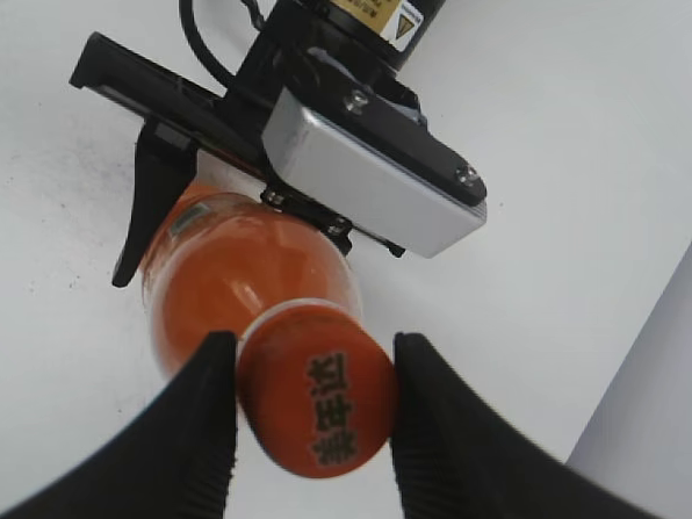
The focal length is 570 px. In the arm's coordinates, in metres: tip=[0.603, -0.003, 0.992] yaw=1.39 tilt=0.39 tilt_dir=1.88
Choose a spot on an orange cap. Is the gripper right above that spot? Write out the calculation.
Orange cap: pixel (318, 401)
Spot straight below the gripper: (317, 377)
Error right in the picture ≈ -0.006 m
Error up in the picture ≈ 0.004 m
Picture right, in the arm's axes = (cos(yaw), sin(yaw)) = (cos(1.39), sin(1.39)) = (0.180, 0.984)
Picture up, in the arm's axes = (-sin(yaw), cos(yaw)) = (-0.984, 0.180)
Move = error right × picture right + error up × picture up = -0.006 × (0.180, 0.984) + 0.004 × (-0.984, 0.180) = (-0.005, -0.005) m
Target = tip + move = (0.603, -0.003) + (-0.005, -0.005) = (0.598, -0.008) m
Length of the move = √((-0.005)² + (-0.005)²) = 0.007 m
Lined up (within 0.02 m)? 0.007 < 0.02, so yes
